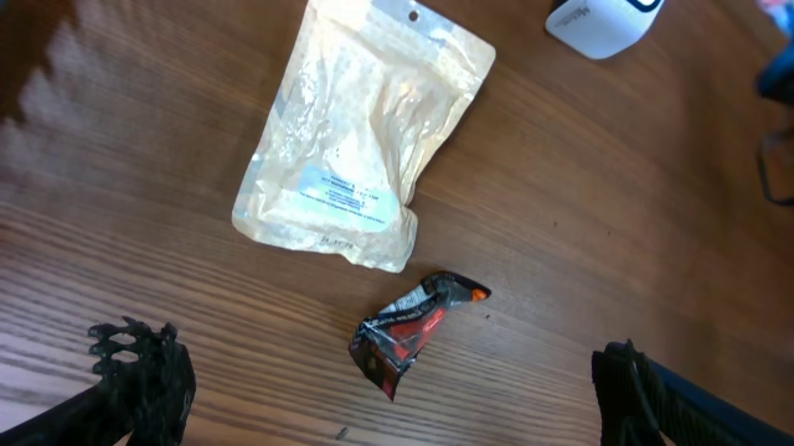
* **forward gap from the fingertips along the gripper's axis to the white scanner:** 36.3 cm
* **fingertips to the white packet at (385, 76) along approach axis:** 27.1 cm
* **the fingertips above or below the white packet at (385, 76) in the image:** below
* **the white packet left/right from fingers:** left: 1.1 cm
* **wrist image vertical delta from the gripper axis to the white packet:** up: 3.7 cm
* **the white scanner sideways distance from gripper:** right: 19.5 cm
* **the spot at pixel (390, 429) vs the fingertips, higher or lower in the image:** lower
